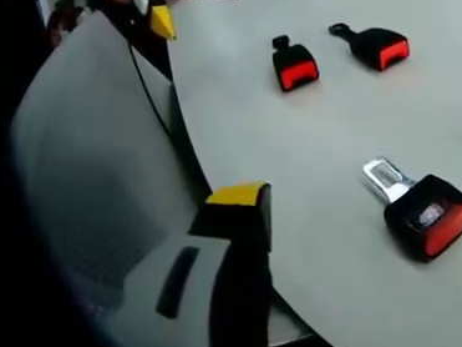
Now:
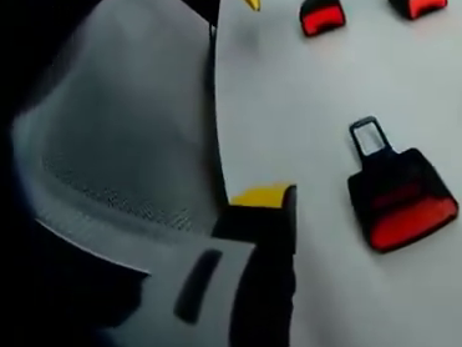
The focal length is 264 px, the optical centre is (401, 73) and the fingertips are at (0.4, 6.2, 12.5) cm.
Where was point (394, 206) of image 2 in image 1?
[429, 221]
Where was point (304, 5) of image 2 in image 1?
[276, 61]
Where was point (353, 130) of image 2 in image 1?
[366, 169]
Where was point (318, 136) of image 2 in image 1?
[332, 178]
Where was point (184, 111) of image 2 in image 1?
[157, 166]
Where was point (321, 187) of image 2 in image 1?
[352, 223]
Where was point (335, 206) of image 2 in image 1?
[370, 236]
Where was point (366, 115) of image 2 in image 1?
[376, 155]
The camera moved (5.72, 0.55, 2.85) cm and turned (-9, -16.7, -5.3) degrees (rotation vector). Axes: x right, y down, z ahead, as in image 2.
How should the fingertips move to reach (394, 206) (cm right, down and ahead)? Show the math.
Same point in image 1: (429, 221)
Lens distortion: large, but it has little effect on this depth
Corrected for the turn = (429, 221) rotated by (9, 16.7, 5.3) degrees = (494, 184)
Disparity in x = 494 − 394 = 100 px
Pixels from centre = 494 − 401 = 93 px
Depth = (focal length × move right − pixels from centre × move ahead) / disparity = (264 × 5.72 − 93 × 2.85) / 100 = (1510.08 − 265.05) / 100 = 1245.03 / 100 = 12.5 cm
Right of the camera ≈ -0.4 cm
Down from the camera ≈ 7.0 cm
From the fingertips = (right, down, depth) − fingertips = (-0.4, 7.0, 12.5) − (0.4, 6.2, 12.5) = (-0.8, 0.8, 0.0) cm
Is that point where the fingertips would close? yes
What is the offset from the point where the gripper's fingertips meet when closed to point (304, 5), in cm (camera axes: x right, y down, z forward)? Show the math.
Same point in image 1: (276, 61)
Lens distortion: large, but it has little effect on this depth
Corrected for the turn = (276, 61) rotated by (9, 16.7, 5.3) degrees = (363, 14)
Disparity in x = 363 − 304 = 59 px
Pixels from centre = 363 − 401 = -38 px
Depth = (focal length × move right − pixels from centre × move ahead) / disparity = (264 × 5.72 − (-38) × 2.85) / 59 = (1510.08 − (-108.3)) / 59 = 1618.38 / 59 = 27.4 cm
Right of the camera ≈ -10.9 cm
Down from the camera ≈ -7.6 cm
From the fingertips = (right, down, depth) − fingertips = (-10.9, -7.6, 27.4) − (0.4, 6.2, 12.5) = (-11.3, -13.8, 14.9) cm
Is that point where the fingertips would close? no
